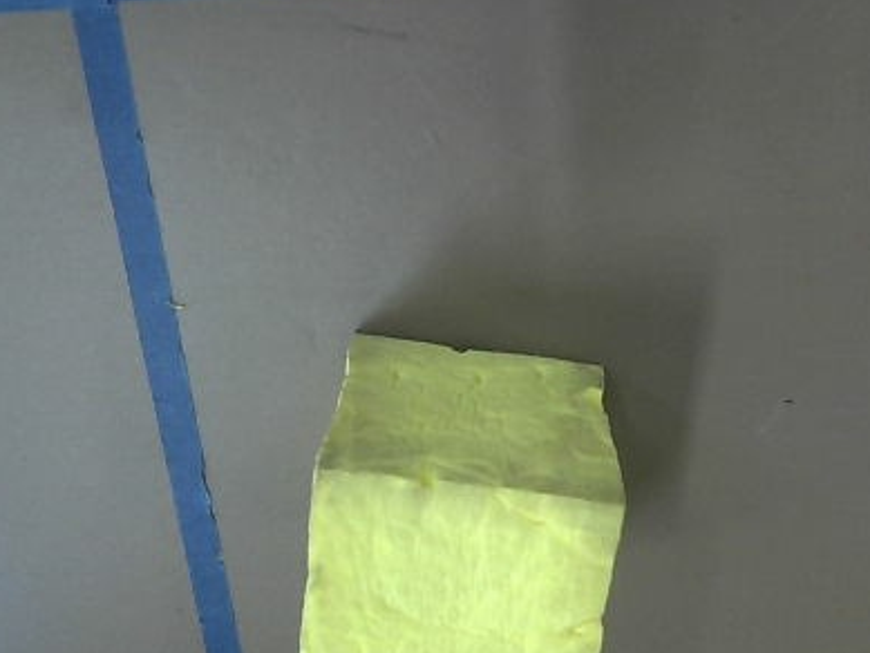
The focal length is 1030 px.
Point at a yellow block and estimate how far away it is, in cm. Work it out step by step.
Pixel: (464, 540)
Opposite edges: (310, 513), (616, 553)
Apparent size = sqrt((616 - 310)^2 + (553 - 513)^2) = 309 px
Actual size ≈ 6.0 cm
Depth = focal length * actual size / apparent size = 1030 * 6.0 / 309 = 20.0 cm
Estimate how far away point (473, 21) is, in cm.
21.0
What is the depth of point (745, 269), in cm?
23.1
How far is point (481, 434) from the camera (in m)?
0.214
